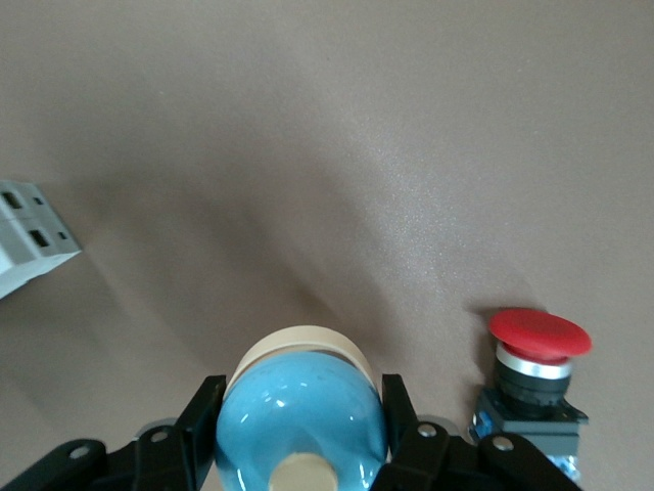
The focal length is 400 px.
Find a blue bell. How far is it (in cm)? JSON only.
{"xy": [301, 430], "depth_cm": 11.4}
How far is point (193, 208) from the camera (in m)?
0.174
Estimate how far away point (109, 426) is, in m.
0.188
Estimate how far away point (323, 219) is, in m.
0.175
